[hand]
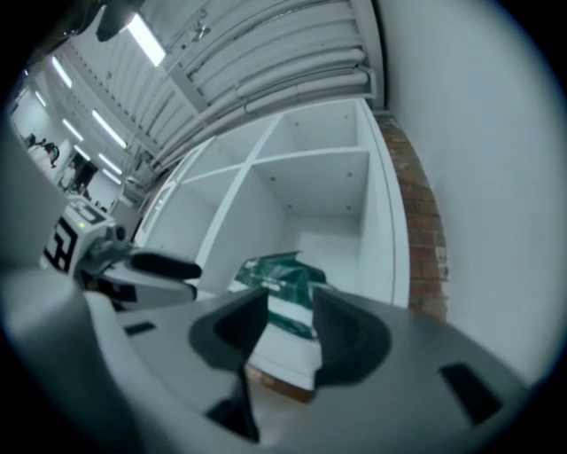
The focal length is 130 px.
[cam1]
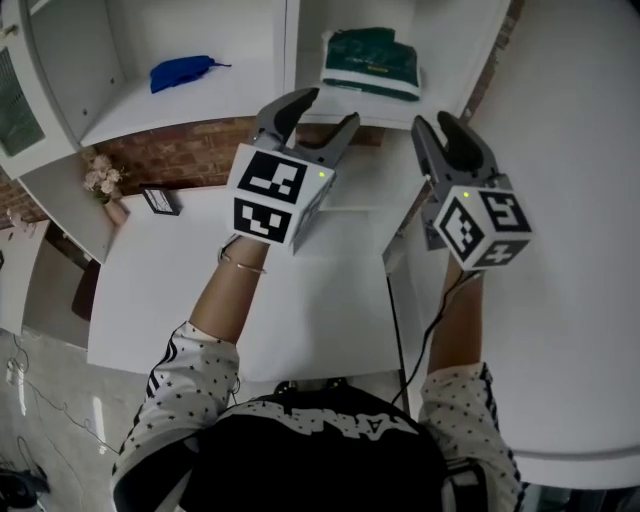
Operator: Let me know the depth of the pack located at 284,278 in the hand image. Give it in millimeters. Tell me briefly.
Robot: 173 millimetres.
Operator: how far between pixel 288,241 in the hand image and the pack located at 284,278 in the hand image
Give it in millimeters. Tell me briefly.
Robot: approx 267 millimetres
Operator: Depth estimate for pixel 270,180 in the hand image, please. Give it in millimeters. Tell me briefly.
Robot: 334 millimetres or so.
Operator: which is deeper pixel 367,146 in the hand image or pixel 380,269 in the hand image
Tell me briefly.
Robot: Farther: pixel 367,146 in the hand image
